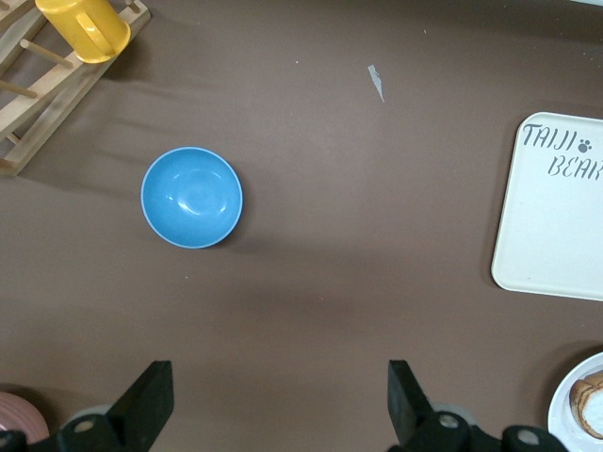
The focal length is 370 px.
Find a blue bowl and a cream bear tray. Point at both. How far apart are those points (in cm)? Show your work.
Blue bowl: at (190, 198), depth ≈ 52.5 cm
Cream bear tray: at (556, 217), depth ≈ 54.5 cm
Difference in the image plane ≈ 54.4 cm
Depth difference = 54.5 − 52.5 = 2.0 cm
Straight-line distance = √(difference in the image plane² + depth difference²) = √(54.4² + 2.0²) = 54.4 cm
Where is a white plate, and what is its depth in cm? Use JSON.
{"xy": [565, 404], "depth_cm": 57.3}
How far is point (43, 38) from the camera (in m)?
0.503
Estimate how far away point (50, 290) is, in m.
0.554
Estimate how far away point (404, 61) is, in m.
0.516
